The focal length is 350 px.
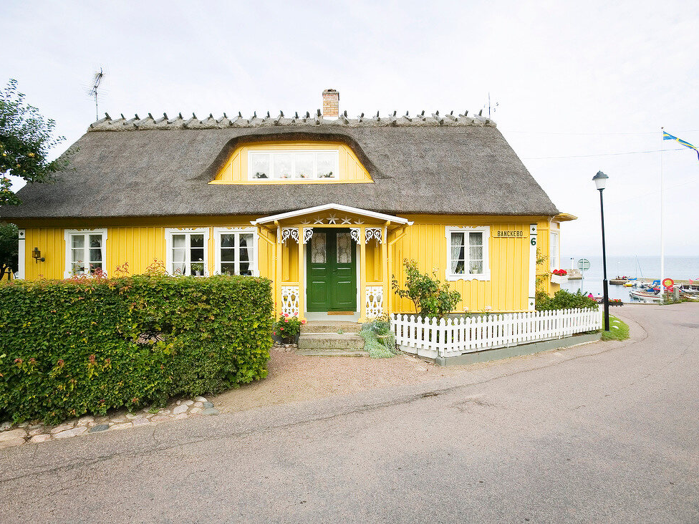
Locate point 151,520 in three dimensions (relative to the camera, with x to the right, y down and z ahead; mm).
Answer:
(-1676, 2180, 2908)

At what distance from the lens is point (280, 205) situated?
392 inches

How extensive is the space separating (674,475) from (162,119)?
16176mm

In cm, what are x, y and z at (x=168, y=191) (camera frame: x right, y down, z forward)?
(-543, -212, 1032)

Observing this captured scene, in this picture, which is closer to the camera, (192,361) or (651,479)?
(651,479)

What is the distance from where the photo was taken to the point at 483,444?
4226mm

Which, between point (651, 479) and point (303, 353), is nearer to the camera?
point (651, 479)

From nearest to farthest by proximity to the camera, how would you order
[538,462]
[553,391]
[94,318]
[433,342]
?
[538,462]
[94,318]
[553,391]
[433,342]

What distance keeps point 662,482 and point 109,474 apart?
5521 mm

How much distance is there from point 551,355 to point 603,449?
4848 mm

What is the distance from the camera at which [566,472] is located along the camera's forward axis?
3.66 metres

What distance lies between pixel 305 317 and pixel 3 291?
19.9 ft

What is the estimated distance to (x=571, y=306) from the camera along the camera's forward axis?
1095 cm

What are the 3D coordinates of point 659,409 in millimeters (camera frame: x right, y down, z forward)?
(4606, 2189, 5347)

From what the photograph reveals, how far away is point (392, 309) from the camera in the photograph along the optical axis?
35.2 ft

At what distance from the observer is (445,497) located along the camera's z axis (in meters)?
3.23

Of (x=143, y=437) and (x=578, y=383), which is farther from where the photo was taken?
(x=578, y=383)

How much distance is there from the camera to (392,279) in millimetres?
9868

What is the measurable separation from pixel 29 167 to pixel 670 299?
3153 centimetres

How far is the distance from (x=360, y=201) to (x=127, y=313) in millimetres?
6773

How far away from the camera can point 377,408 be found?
531 cm

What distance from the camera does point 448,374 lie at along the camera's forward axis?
693 cm

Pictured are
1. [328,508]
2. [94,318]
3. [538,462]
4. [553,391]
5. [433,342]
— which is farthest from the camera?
[433,342]
